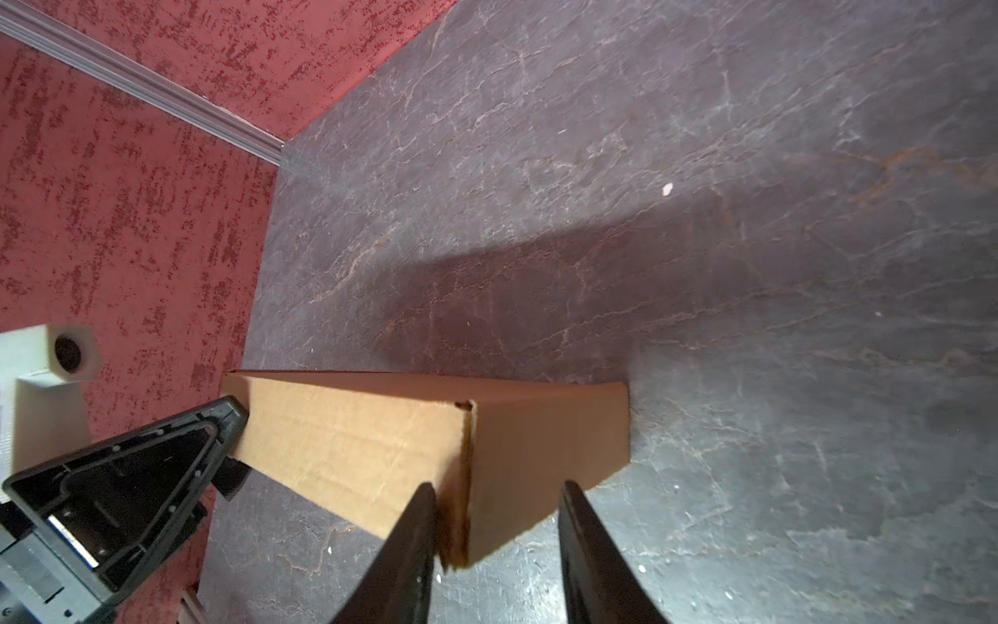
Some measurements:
the cardboard located at column 351, row 436 offset left or right of the gripper (inches): 2 left
forward distance from the fingertips along the gripper's pointing direction to the cardboard located at column 351, row 436 (inches): 1
